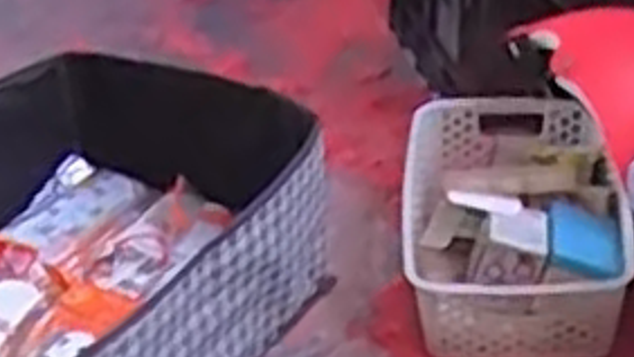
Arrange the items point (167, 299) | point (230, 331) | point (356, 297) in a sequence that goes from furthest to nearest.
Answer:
point (356, 297) > point (230, 331) > point (167, 299)

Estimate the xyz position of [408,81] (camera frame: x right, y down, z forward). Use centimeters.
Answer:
(10.3, -11.0, 156.0)

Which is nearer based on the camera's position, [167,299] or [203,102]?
[167,299]

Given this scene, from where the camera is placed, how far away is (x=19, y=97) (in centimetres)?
124.9

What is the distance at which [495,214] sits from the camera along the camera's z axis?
118.2 cm

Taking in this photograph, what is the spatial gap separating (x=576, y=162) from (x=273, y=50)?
469 mm

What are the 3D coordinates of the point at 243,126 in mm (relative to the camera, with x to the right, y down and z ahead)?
(-67, -47, 1254)

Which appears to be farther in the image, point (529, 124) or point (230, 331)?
point (529, 124)

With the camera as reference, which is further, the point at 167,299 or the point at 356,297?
the point at 356,297

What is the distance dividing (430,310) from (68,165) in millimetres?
377

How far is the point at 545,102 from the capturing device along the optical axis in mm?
1355

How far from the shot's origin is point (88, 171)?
1.295 metres

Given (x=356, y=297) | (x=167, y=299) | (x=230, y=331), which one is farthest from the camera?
(x=356, y=297)

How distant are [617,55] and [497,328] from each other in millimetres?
281

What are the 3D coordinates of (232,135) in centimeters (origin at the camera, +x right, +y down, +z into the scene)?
(-7.8, -3.9, 126.6)

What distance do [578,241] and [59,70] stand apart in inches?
19.48

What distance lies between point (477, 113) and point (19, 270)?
1.578 ft

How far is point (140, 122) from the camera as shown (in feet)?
4.205

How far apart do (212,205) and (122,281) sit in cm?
12.1

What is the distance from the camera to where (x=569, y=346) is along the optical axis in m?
1.162

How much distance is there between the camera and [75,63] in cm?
126.4

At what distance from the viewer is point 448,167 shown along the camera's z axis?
1.335m

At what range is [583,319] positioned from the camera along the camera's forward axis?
1.149 m
